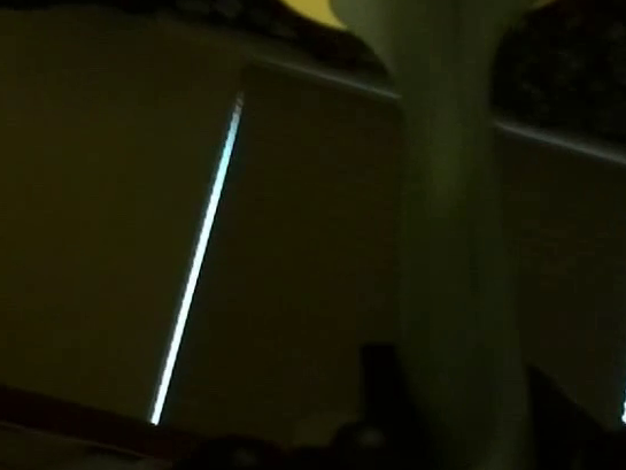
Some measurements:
point [28, 239] depth estimate - 5.3 feet.
point [74, 53] range from camera - 5.5 feet.
depth reading for point [174, 264] - 5.2 feet.
